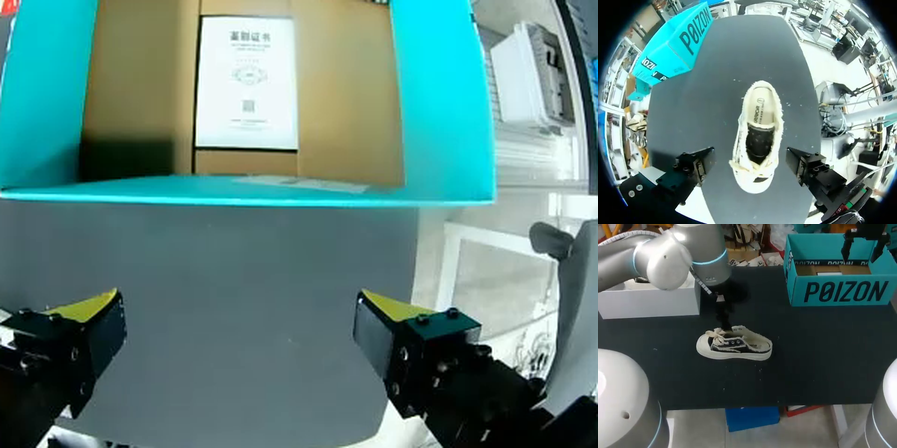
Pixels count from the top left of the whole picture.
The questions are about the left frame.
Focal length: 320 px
What distance separates the white card @ (247, 82) from the camera?
1. 19 in 2. 13 in
2
What distance is the shoebox @ (56, 27) from the camera at?
1. 3 in 2. 8 in 3. 2 in 4. 5 in
2
How far from the camera would you say the spot at pixel (420, 212) is?
1. 16 in 2. 26 in 3. 72 in 4. 43 in
1
Quick check: how far is the spot at pixel (137, 115) from the white card @ (247, 82)?
1. 9 in 2. 5 in 3. 17 in
2
